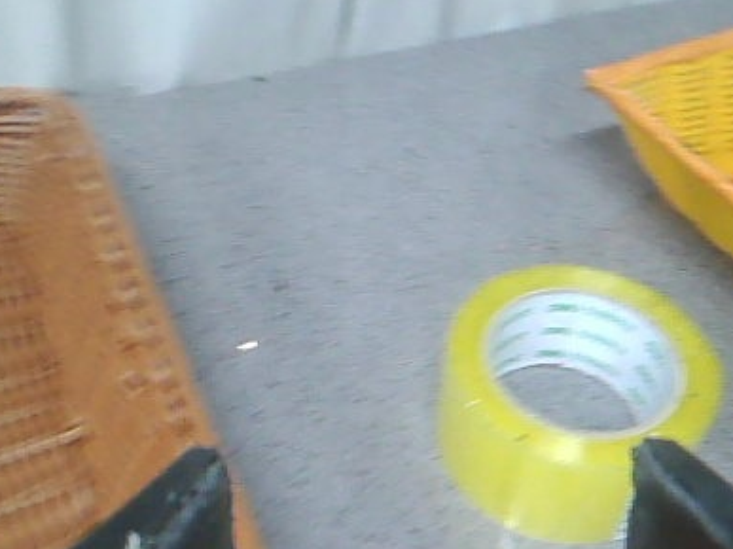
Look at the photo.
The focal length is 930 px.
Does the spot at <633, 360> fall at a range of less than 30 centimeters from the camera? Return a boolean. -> False
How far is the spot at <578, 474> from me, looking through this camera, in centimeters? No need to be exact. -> 33 centimeters
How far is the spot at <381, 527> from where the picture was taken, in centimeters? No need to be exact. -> 36 centimeters
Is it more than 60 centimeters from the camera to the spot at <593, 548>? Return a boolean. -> False
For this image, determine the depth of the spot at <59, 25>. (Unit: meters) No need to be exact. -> 0.53 meters
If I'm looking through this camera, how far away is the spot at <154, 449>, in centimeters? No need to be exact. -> 32 centimeters
